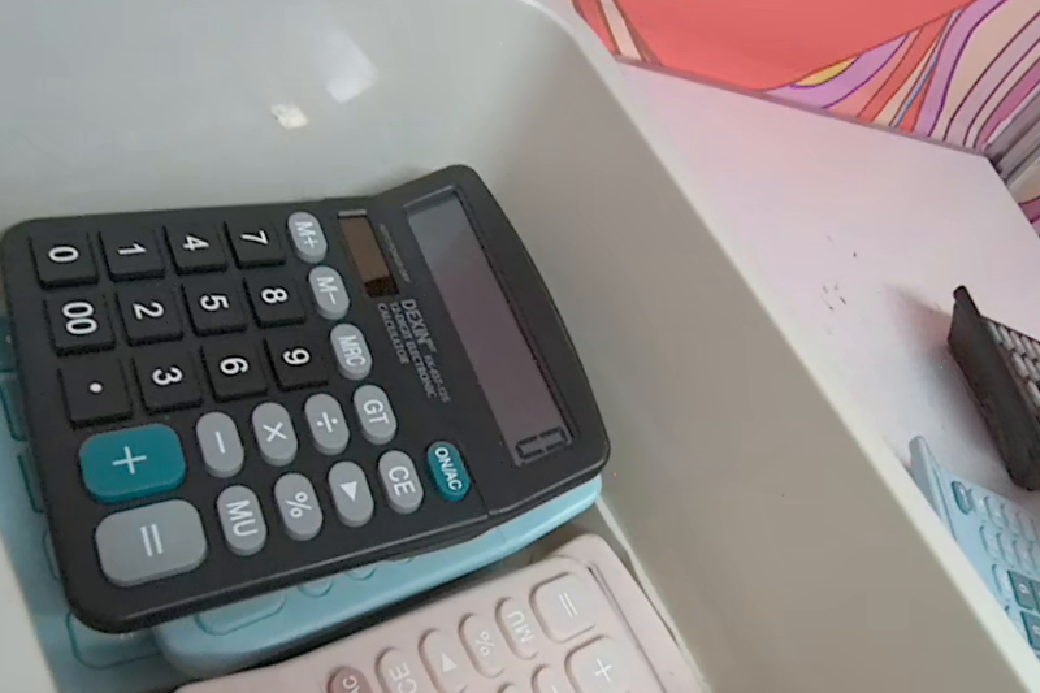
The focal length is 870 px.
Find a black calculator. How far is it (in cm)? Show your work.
Location: (303, 379)
Opposite edges: (28, 437), (556, 314)
Size in pixels = √((556 − 28)² + (437 − 314)²) = 542 px
Real size ≈ 15.0 cm
Distance = focal length × real size / size in pixels = 870 × 15.0 / 542 = 24.1 cm
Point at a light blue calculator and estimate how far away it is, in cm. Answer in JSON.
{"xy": [103, 666], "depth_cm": 21.0}
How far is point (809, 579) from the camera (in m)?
0.265
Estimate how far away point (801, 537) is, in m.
0.265
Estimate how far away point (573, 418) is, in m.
0.271
